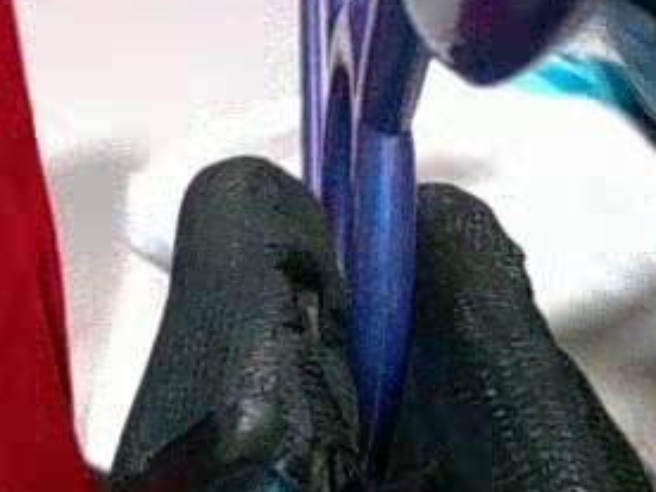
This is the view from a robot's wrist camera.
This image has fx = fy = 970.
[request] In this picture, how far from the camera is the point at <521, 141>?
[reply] About 28.8 cm.
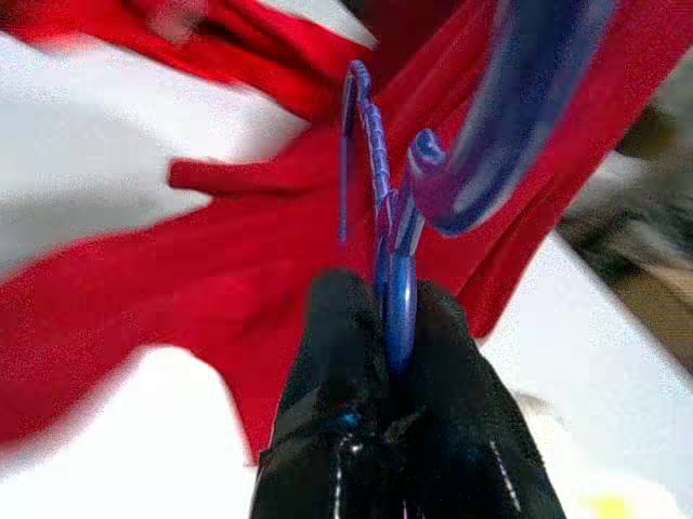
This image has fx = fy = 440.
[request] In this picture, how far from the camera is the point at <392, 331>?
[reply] About 7.2 cm.
